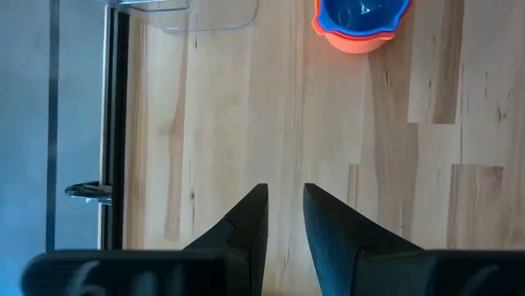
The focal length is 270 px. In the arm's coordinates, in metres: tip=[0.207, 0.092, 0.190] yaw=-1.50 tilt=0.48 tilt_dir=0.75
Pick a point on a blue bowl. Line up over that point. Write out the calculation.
Blue bowl: at (359, 17)
Where the gripper would land: (329, 170)
Offset right in the image ~ 0.033 m
Offset up in the image ~ 0.140 m
Image right, in the arm's axes = (cos(yaw), sin(yaw)) = (cos(-1.50), sin(-1.50)) = (0.071, -0.997)
Image up, in the arm's axes = (-sin(yaw), cos(yaw)) = (0.997, 0.071)
Move = offset right * image right + offset up * image up = 0.033 * (0.071, -0.997) + 0.140 * (0.997, 0.071) = (0.142, -0.023) m
Target = tip + move = (0.207, 0.092) + (0.142, -0.023) = (0.349, 0.069) m
Distance to move = sqrt(0.142**2 + (-0.023)**2) = 0.144 m
Lined up to begin with (within 0.02 m)? 0.144 >= 0.02, so no
